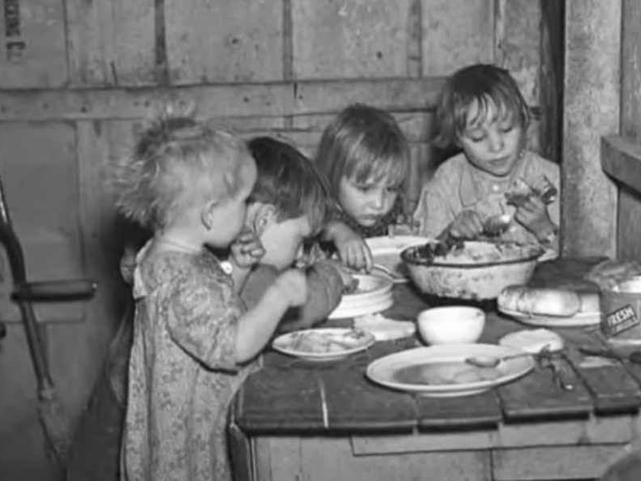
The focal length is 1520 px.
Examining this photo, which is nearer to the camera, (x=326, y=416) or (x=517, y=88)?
(x=326, y=416)

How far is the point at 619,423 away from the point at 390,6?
2.71 metres

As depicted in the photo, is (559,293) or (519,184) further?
(519,184)

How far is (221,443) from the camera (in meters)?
2.96

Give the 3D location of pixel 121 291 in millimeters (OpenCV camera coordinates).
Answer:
(-682, 174, 5220)

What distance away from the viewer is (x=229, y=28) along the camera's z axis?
500 cm

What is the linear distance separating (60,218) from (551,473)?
2974 mm

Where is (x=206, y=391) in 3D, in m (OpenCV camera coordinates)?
(-0.22, 0.29, 2.92)

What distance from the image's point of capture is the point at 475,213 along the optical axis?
401 cm

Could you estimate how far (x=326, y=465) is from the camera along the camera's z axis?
2.52 m

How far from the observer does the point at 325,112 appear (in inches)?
197

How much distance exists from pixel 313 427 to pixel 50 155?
2879 mm

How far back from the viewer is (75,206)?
516 centimetres

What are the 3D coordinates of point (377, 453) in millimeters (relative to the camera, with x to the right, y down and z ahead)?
(93, 350, 2499)

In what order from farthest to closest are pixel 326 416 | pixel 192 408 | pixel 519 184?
1. pixel 519 184
2. pixel 192 408
3. pixel 326 416

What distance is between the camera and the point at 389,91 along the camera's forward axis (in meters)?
4.98

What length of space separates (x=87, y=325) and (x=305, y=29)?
126 cm

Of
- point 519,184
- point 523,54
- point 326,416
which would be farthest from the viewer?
point 523,54

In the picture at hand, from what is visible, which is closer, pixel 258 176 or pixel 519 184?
pixel 258 176

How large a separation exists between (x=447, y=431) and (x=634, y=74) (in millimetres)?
1370

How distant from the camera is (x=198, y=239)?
2961 millimetres

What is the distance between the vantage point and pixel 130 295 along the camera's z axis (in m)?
5.23

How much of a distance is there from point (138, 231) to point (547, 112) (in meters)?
1.42
